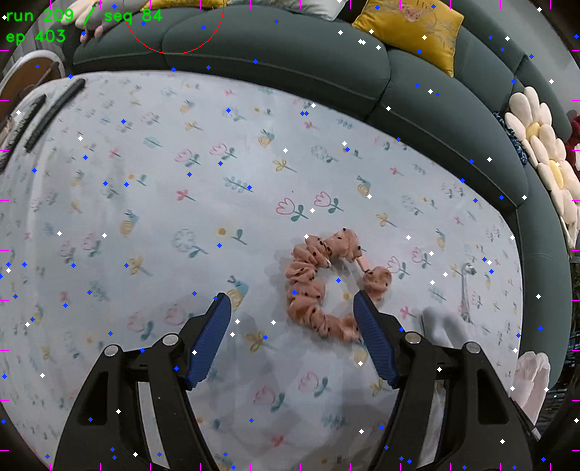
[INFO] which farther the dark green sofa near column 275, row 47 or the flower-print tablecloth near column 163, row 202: the dark green sofa
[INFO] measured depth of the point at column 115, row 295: 5 inches
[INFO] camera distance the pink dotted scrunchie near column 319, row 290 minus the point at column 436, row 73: -14 inches
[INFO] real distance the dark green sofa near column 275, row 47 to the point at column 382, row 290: 24 inches
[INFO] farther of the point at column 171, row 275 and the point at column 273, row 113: the point at column 273, row 113
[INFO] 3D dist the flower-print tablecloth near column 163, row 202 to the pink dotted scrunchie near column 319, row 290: 5 inches
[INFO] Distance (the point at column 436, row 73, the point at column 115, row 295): 38 inches
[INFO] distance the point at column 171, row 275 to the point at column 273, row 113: 7 inches
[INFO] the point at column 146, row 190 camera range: 6 inches
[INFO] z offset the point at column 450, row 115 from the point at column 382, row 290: 12 inches
